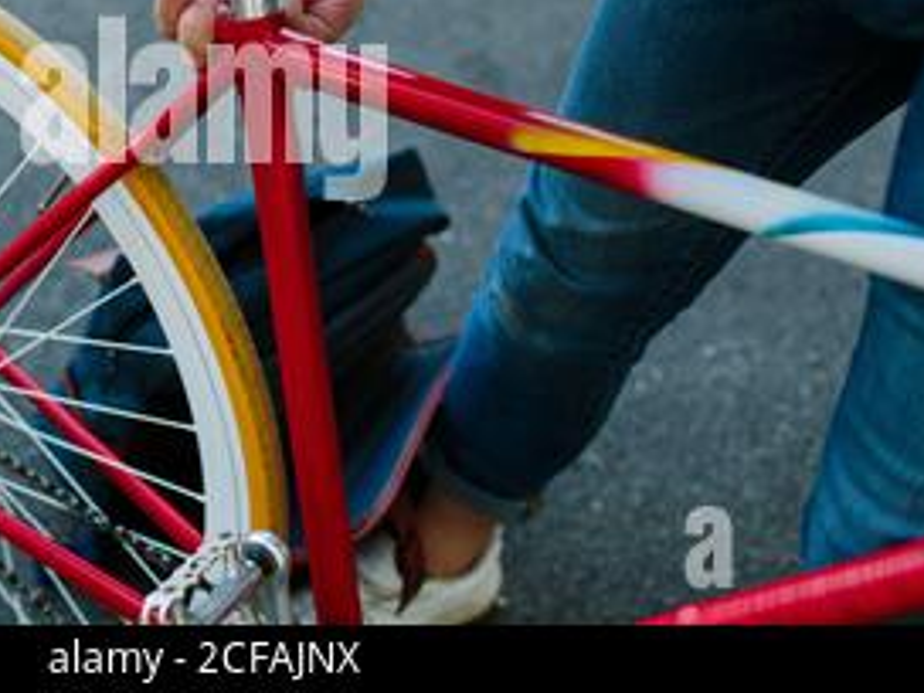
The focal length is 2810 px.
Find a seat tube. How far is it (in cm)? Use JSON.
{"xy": [283, 219], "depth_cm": 197.1}
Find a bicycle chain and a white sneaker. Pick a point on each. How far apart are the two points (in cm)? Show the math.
Bicycle chain: pixel (42, 487), depth: about 232.2 cm
White sneaker: pixel (429, 596), depth: about 251.5 cm
Difference across the image: about 35.7 cm
Depth difference = 251.5 - 232.2 = 19.3 cm
Total distance = sqrt(difference across the image^2 + depth difference^2) = sqrt(35.7^2 + 19.3^2) = 40.6 cm
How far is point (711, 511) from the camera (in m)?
2.68
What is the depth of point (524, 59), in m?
3.29
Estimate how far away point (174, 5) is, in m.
2.00
